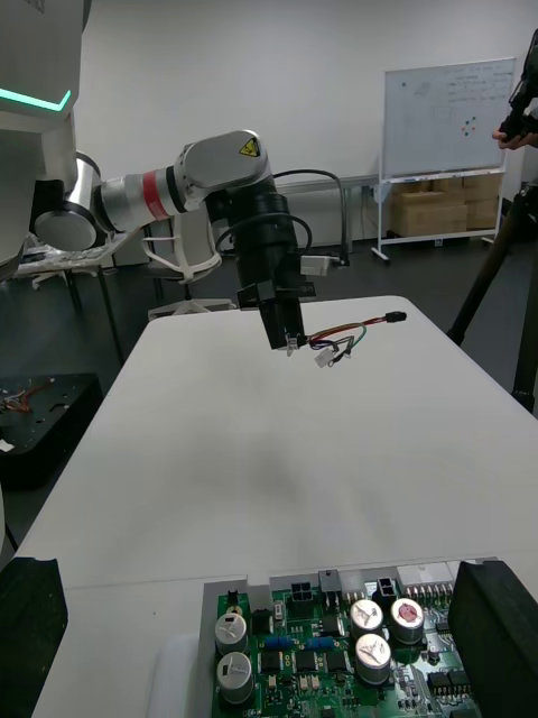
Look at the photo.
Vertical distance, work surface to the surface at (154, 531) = 0.0 centimeters
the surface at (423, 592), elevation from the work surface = 14.5 centimeters
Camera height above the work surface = 38.4 centimeters
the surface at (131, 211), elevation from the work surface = 34.1 centimeters
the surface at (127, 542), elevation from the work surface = 0.0 centimeters
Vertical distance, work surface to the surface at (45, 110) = 42.8 centimeters
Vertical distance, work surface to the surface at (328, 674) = 13.6 centimeters
